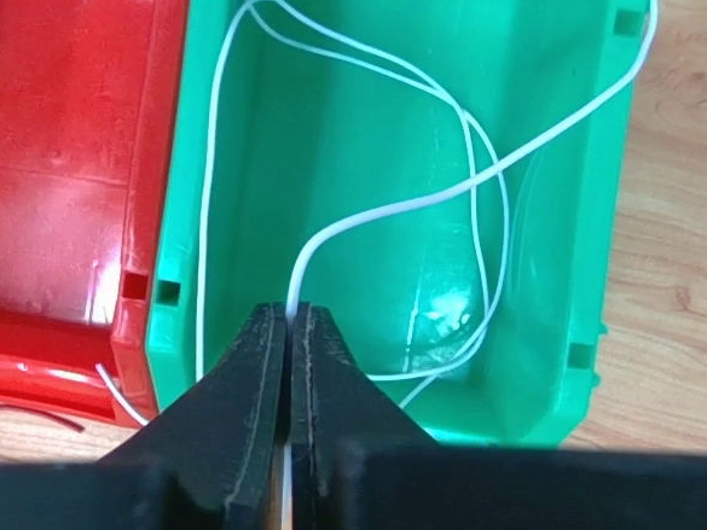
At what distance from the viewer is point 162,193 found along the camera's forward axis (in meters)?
0.210

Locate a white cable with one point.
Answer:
[361, 60]

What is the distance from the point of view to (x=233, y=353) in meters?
0.114

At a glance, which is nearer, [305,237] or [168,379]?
[168,379]

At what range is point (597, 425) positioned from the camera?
0.296 metres

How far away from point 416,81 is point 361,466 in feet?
0.849

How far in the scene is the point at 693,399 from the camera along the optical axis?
0.968ft

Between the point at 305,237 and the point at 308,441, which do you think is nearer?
the point at 308,441

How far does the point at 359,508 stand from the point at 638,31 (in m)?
0.200

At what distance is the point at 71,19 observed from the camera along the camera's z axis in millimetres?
279

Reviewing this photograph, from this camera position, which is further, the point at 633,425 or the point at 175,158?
the point at 633,425

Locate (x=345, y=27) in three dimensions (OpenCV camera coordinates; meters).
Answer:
(-0.003, -0.086, 0.279)

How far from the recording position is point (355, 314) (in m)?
0.289

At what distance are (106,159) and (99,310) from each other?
0.057m

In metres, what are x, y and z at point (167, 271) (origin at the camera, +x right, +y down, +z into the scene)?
(-0.051, 0.002, 0.210)

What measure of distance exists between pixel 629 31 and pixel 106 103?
180 millimetres

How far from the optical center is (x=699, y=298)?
29.2cm

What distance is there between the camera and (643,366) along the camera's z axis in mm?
294
